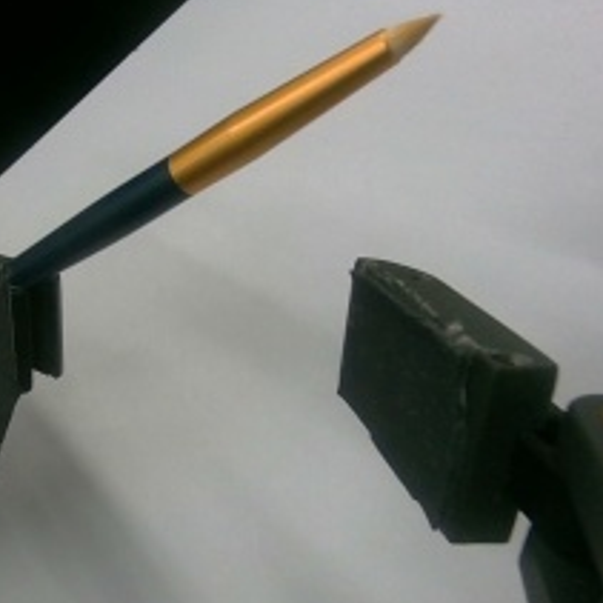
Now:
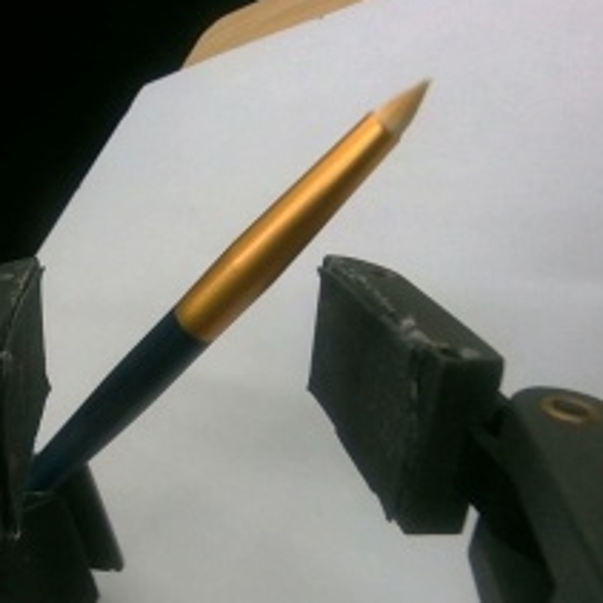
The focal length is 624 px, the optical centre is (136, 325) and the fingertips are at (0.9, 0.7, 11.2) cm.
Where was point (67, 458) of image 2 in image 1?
[40, 265]
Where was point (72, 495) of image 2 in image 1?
[36, 296]
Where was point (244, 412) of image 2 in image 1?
[227, 302]
